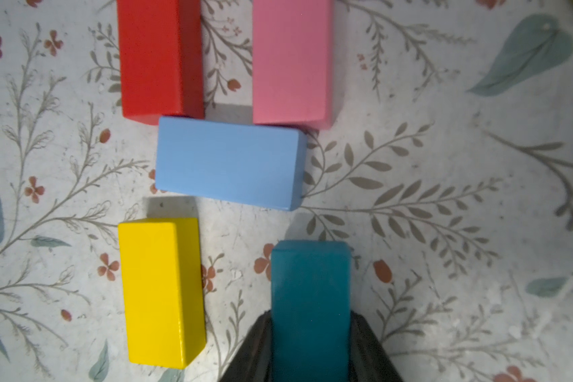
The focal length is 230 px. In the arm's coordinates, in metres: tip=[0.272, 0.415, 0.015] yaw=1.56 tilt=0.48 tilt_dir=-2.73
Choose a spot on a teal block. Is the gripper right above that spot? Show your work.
Teal block: pixel (309, 277)
Going straight down, the gripper lands at: (314, 327)
Error right in the image ≈ 0.001 m
Error up in the image ≈ 0.024 m
Image right, in the arm's axes = (cos(yaw), sin(yaw)) = (cos(1.56), sin(1.56)) = (0.011, 1.000)
Image up, in the arm's axes = (-sin(yaw), cos(yaw)) = (-1.000, 0.011)
Move = error right × image right + error up × image up = 0.001 × (0.011, 1.000) + 0.024 × (-1.000, 0.011) = (-0.024, 0.001) m
Goal = tip + move = (0.272, 0.415) + (-0.024, 0.001) = (0.248, 0.416) m
Distance to move = √((-0.024)² + 0.001²) = 0.024 m
Lined up (within 0.02 m)? 0.024 ≥ 0.02, so no
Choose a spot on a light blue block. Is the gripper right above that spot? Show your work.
Light blue block: pixel (227, 163)
Going straight down, the gripper lands at: (314, 327)
Error right in the image ≈ -0.033 m
Error up in the image ≈ 0.063 m
Image right, in the arm's axes = (cos(yaw), sin(yaw)) = (cos(1.56), sin(1.56)) = (0.011, 1.000)
Image up, in the arm's axes = (-sin(yaw), cos(yaw)) = (-1.000, 0.011)
Move = error right × image right + error up × image up = -0.033 × (0.011, 1.000) + 0.063 × (-1.000, 0.011) = (-0.063, -0.032) m
Goal = tip + move = (0.272, 0.415) + (-0.063, -0.032) = (0.209, 0.383) m
Distance to move = √((-0.063)² + (-0.032)²) = 0.071 m
Lined up (within 0.02 m)? 0.071 ≥ 0.02, so no
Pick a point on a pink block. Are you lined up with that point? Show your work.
Pink block: pixel (291, 59)
Going straight down, the gripper lands at: (314, 327)
Error right in the image ≈ -0.006 m
Error up in the image ≈ 0.097 m
Image right, in the arm's axes = (cos(yaw), sin(yaw)) = (cos(1.56), sin(1.56)) = (0.011, 1.000)
Image up, in the arm's axes = (-sin(yaw), cos(yaw)) = (-1.000, 0.011)
Move = error right × image right + error up × image up = -0.006 × (0.011, 1.000) + 0.097 × (-1.000, 0.011) = (-0.097, -0.005) m
Goal = tip + move = (0.272, 0.415) + (-0.097, -0.005) = (0.175, 0.410) m
Distance to move = √((-0.097)² + (-0.005)²) = 0.097 m
Lined up (within 0.02 m)? 0.097 ≥ 0.02, so no
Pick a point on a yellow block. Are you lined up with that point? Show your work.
Yellow block: pixel (161, 291)
Going straight down, the gripper lands at: (314, 327)
Error right in the image ≈ -0.065 m
Error up in the image ≈ 0.012 m
Image right, in the arm's axes = (cos(yaw), sin(yaw)) = (cos(1.56), sin(1.56)) = (0.011, 1.000)
Image up, in the arm's axes = (-sin(yaw), cos(yaw)) = (-1.000, 0.011)
Move = error right × image right + error up × image up = -0.065 × (0.011, 1.000) + 0.012 × (-1.000, 0.011) = (-0.013, -0.065) m
Goal = tip + move = (0.272, 0.415) + (-0.013, -0.065) = (0.259, 0.350) m
Distance to move = √((-0.013)² + (-0.065)²) = 0.066 m
Lined up (within 0.02 m)? 0.066 ≥ 0.02, so no
